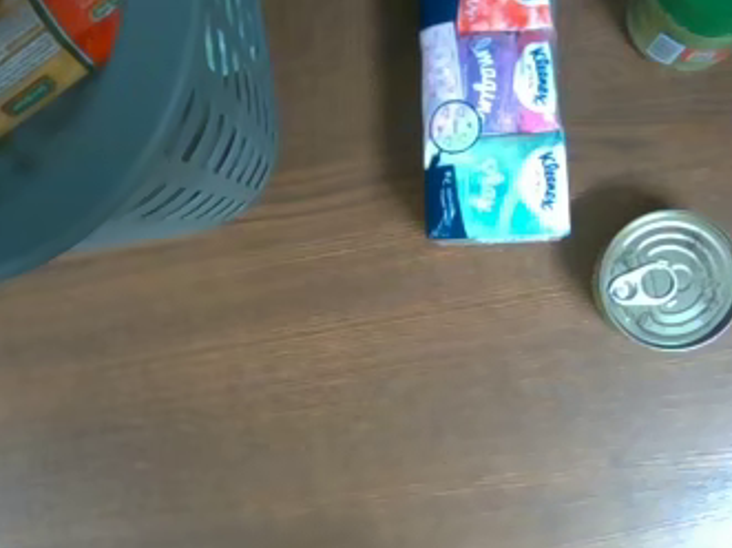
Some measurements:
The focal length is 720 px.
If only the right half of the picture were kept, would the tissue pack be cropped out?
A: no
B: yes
A: no
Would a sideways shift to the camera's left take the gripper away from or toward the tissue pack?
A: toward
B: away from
B: away from
